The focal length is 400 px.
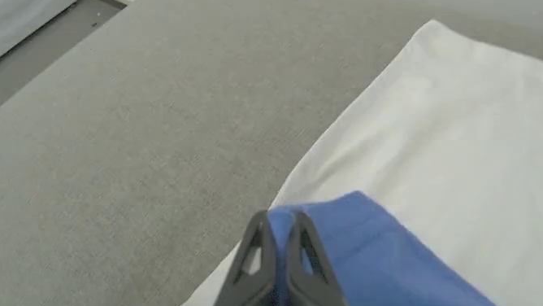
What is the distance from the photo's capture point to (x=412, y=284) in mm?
196

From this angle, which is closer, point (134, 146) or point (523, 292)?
point (523, 292)

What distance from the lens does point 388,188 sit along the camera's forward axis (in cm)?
25.1

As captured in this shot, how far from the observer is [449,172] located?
0.248m

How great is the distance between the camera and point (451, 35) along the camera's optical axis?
0.341 metres

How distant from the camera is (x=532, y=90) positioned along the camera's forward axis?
27.8 centimetres

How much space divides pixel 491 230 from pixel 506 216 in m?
0.013

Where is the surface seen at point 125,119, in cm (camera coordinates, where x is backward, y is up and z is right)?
(-36.2, 3.0, -13.0)

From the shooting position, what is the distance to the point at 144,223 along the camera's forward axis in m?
0.287

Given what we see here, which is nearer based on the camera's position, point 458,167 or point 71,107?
point 458,167

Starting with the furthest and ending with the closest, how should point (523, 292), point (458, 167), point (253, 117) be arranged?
point (253, 117) → point (458, 167) → point (523, 292)

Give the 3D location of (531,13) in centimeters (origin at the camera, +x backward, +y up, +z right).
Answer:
(-43.4, 15.4, 28.7)

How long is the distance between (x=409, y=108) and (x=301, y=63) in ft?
0.362

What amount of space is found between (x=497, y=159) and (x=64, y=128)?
362 millimetres

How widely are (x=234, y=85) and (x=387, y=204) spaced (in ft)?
0.583

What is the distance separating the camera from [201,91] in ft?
1.179

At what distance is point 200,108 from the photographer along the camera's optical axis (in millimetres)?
345

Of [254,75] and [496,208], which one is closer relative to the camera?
[496,208]

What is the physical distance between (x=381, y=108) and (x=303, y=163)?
0.073 m

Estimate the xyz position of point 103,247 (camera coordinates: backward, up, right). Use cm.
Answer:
(-28.5, -6.8, -12.0)

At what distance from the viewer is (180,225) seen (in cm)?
27.6

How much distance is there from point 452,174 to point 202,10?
33.2 centimetres

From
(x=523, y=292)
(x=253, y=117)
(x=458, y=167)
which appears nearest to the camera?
(x=523, y=292)
